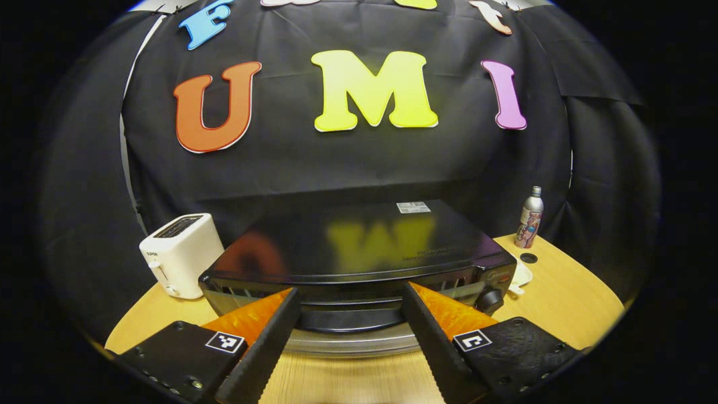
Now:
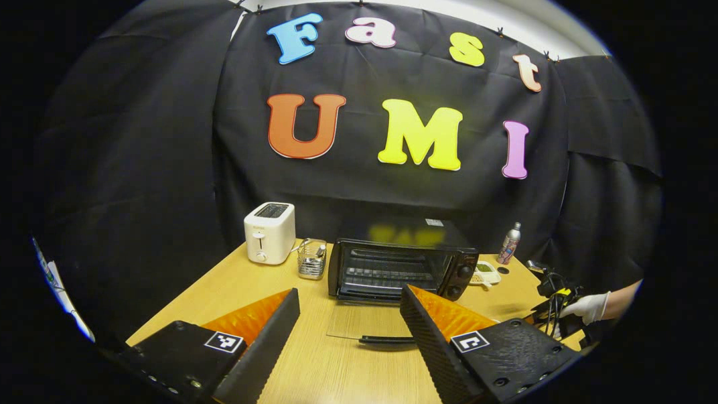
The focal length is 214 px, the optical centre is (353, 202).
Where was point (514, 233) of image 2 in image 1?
[534, 202]
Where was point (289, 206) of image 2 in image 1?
[203, 217]
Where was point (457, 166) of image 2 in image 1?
[433, 121]
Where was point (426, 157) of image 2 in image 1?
[385, 114]
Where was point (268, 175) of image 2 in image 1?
[185, 180]
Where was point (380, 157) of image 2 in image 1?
[319, 124]
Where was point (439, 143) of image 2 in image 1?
[401, 94]
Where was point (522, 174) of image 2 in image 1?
[521, 123]
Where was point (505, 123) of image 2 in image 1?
[483, 63]
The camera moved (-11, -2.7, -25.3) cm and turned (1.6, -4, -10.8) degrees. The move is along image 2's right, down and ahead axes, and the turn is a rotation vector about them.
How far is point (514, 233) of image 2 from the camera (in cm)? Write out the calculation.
Same point in image 1: (534, 202)
Lens distortion: too large to triangulate
Depth ≈ 59.8 cm
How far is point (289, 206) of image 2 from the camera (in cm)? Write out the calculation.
Same point in image 1: (203, 217)
Lens distortion: too large to triangulate
Depth ≈ 68.7 cm
